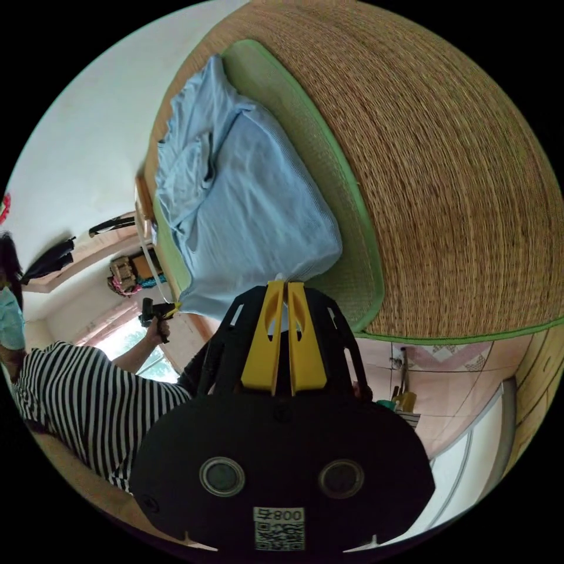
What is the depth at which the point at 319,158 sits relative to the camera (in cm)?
12.1

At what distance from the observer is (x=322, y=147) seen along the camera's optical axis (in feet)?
0.374

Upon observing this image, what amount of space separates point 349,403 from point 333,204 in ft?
0.482

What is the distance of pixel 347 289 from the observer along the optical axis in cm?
15.9

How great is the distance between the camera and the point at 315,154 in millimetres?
122

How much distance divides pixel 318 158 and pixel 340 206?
4.9 centimetres

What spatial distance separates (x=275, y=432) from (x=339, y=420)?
21 mm

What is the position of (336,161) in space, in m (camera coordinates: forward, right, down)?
(0.114, 0.045, -0.108)

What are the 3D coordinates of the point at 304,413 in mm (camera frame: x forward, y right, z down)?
(45, 7, 42)

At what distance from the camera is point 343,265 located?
0.153 m

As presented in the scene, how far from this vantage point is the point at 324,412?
0.045 metres

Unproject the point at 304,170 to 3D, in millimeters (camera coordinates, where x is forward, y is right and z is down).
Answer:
(130, 19, -107)

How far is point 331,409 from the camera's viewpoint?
0.046 m

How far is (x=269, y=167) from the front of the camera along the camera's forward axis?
0.490ft

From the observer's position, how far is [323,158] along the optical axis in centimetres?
11.9
